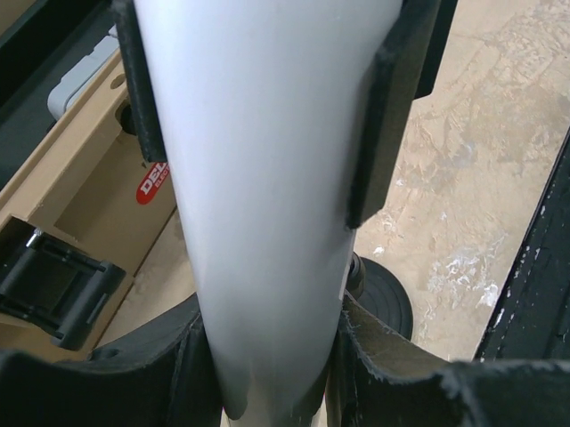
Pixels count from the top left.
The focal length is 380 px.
Q: Which one is farther, camera-wise: point 256,213 or point 76,293?
A: point 76,293
Q: Tell me how far into the scene point 564,290 sits, measured from the camera. Roughly is fine. Write numbers in words.
A: thirty-one centimetres
Q: Is point 540,44 more distant from the camera than 20 centimetres?
A: yes
Q: From this vantage point, how far off is point 526,89? Roughly is fine. Write numbers in words.
A: forty centimetres
